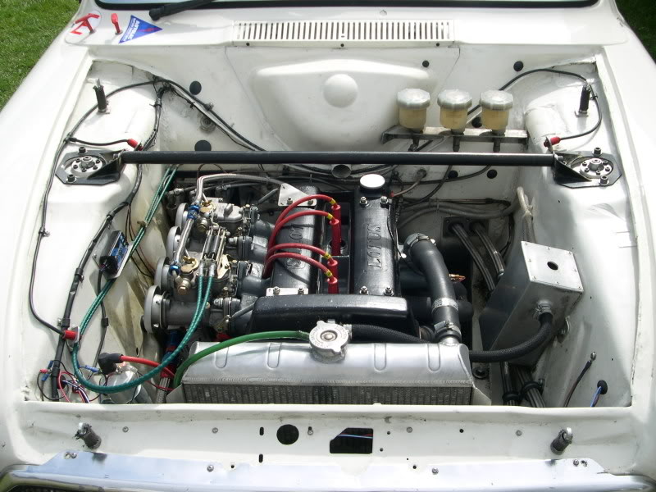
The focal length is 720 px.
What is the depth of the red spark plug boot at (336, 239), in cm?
151.0
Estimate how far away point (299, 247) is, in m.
1.383
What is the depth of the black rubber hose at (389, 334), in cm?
112.0
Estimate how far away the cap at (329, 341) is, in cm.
109.0
